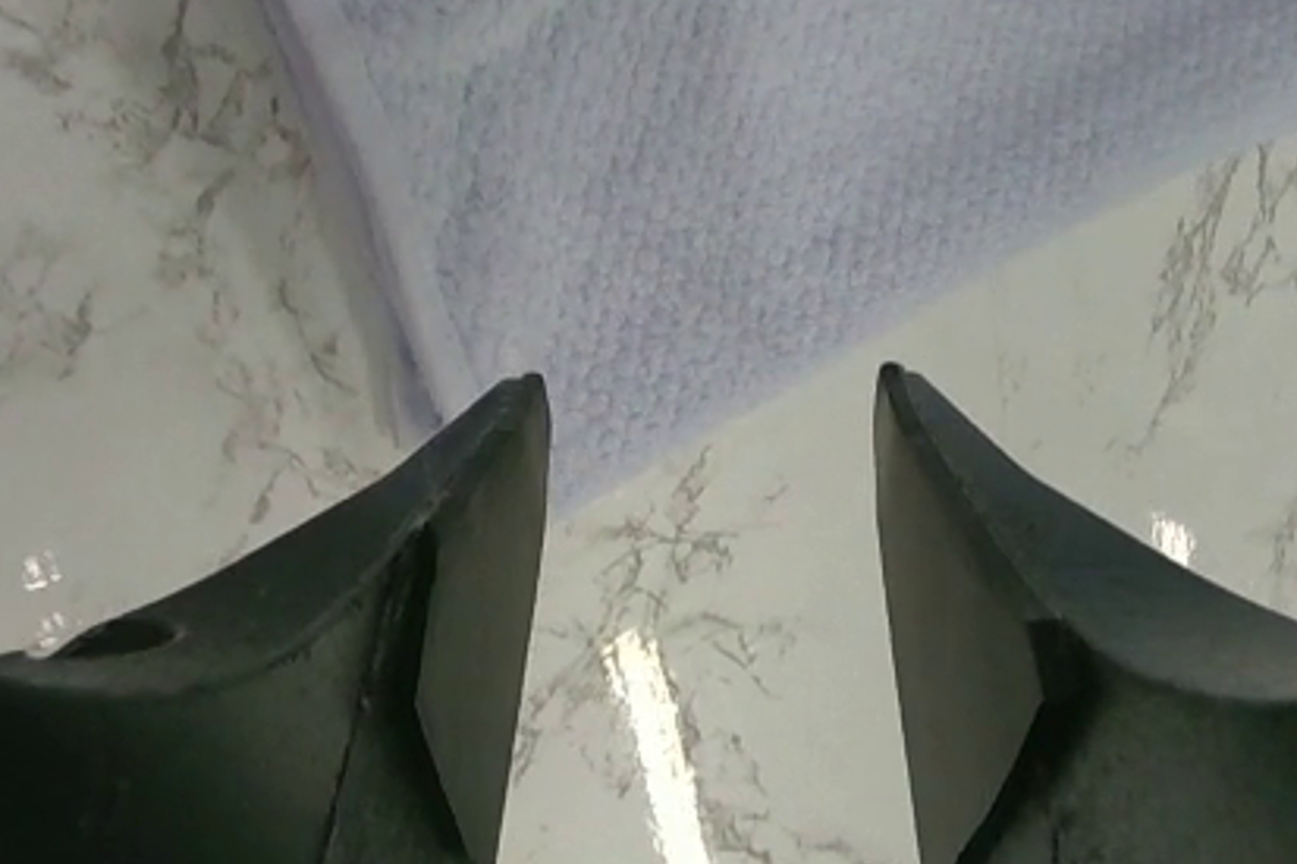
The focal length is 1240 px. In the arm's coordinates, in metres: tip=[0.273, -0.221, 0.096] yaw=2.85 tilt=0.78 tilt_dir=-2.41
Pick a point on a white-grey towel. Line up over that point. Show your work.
White-grey towel: pixel (711, 26)
Spot straight below the gripper: (523, 280)
Error right in the picture ≈ 0.037 m
Error up in the picture ≈ 0.041 m
Picture right, in the arm's axes = (cos(yaw), sin(yaw)) = (cos(2.85), sin(2.85)) = (-0.958, 0.287)
Picture up, in the arm's axes = (-sin(yaw), cos(yaw)) = (-0.287, -0.958)
Move = error right · picture right + error up · picture up = 0.037 · (-0.958, 0.287) + 0.041 · (-0.287, -0.958) = (-0.047, -0.029) m
Goal = tip + move = (0.273, -0.221) + (-0.047, -0.029) = (0.226, -0.250) m
Length of the move = √((-0.047)² + (-0.029)²) = 0.055 m
Lined up already (within 0.02 m)? 0.055 ≥ 0.02, so no
